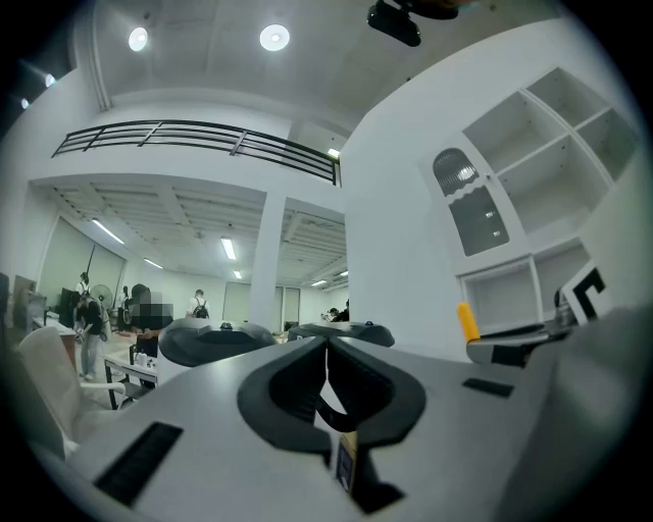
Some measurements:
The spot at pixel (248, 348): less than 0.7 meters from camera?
yes
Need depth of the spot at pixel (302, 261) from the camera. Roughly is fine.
approx. 4.4 meters
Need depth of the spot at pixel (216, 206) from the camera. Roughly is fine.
approx. 2.1 meters
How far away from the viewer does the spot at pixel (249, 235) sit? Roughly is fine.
approx. 2.9 meters
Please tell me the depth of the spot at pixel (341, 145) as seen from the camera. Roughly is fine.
approx. 3.3 meters
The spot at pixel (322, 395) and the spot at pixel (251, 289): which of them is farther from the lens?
the spot at pixel (251, 289)
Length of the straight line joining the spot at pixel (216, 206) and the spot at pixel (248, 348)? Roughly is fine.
approx. 2.4 meters
